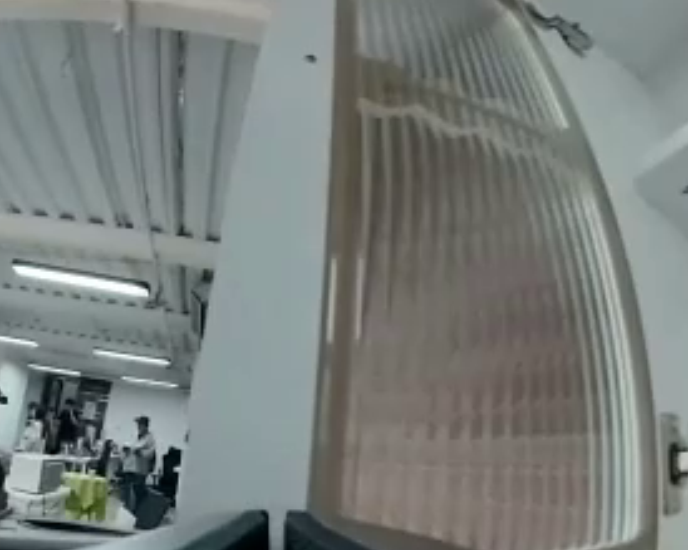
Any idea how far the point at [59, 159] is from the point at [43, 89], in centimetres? 57.1 cm.
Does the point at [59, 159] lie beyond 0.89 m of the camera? Yes.
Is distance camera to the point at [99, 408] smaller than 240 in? Yes.
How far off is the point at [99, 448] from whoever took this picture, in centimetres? 311.5 cm.
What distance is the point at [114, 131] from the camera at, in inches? 71.9 in.
